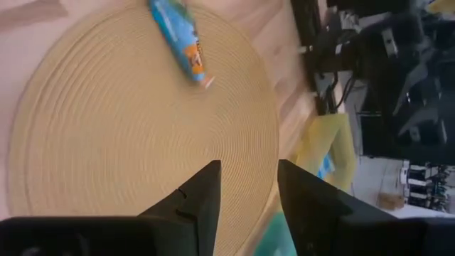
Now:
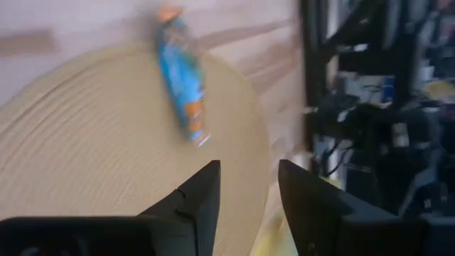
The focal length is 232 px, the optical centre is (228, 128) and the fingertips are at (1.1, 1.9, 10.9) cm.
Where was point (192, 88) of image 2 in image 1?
[187, 33]
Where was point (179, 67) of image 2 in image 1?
[172, 15]
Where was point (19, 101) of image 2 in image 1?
[46, 65]
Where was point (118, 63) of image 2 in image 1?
[119, 18]
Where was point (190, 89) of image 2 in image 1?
[186, 34]
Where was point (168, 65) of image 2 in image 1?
[162, 15]
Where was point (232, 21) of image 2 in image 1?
out of view
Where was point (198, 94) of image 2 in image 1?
[194, 38]
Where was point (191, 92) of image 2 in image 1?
[187, 37]
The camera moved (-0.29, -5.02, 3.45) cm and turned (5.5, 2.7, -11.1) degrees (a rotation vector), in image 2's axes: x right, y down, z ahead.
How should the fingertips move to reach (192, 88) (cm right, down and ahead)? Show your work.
Same point in image 1: (187, 33)
Lens distortion: small
With the camera's turn undone = (187, 33) rotated by (-5.5, -2.7, 11.1) degrees = (194, 50)
Shift in y = 50 - 88 = -38 px
Pixels from centre = 50 - 128 = -78 px
Depth = (focal length * move down - pixels from centre * move ahead) / shift = (232 * (-5.02) - (-78) * 3.45) / (-38) = (-1164.64 - (-269.1)) / (-38) = -895.54 / (-38) = 23.6 cm
Right of the camera = (x - centre x) * depth / focal length = (192 - 228) * 23.6 / 232 = -3.7 cm
Down from the camera = (y - centre y) * depth / focal length = (88 - 128) * 23.6 / 232 = -4.1 cm
From the fingertips = (right, down, depth) - fingertips = (-3.7, -4.1, 23.6) - (1.1, 1.9, 10.9) = (-4.8, -6.0, 12.7) cm
Between the fingers? no
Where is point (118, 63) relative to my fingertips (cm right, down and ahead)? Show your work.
Same point in image 1: (119, 18)
Lens distortion: small
With the camera's turn undone = (119, 18) rotated by (-5.5, -2.7, 11.1) degrees = (131, 23)
Shift in y = 23 - 63 = -40 px
Pixels from centre = 23 - 128 = -105 px
Depth = (focal length * move down - pixels from centre * move ahead) / shift = (232 * (-5.02) - (-105) * 3.45) / (-40) = (-1164.64 - (-362.25)) / (-40) = -802.39 / (-40) = 20.1 cm
Right of the camera = (x - centre x) * depth / focal length = (118 - 228) * 20.1 / 232 = -9.5 cm
Down from the camera = (y - centre y) * depth / focal length = (63 - 128) * 20.1 / 232 = -5.6 cm
From the fingertips = (right, down, depth) - fingertips = (-9.5, -5.6, 20.1) - (1.1, 1.9, 10.9) = (-10.6, -7.5, 9.2) cm
Between the fingers? no
